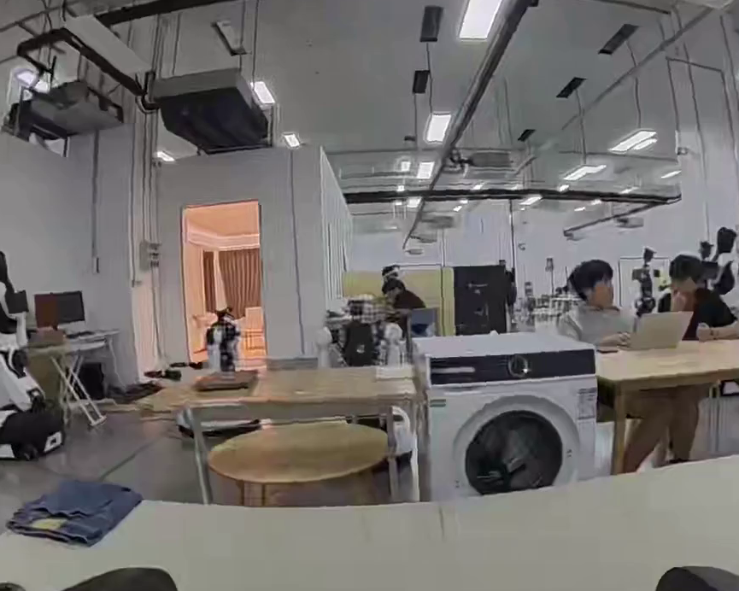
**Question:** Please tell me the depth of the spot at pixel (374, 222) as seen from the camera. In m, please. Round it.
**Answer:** About 8.1 m from the camera.

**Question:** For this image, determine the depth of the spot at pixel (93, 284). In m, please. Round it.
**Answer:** Maybe 5.6 m.

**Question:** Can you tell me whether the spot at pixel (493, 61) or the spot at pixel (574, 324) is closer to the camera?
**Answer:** Pretty sure it's the spot at pixel (574, 324).

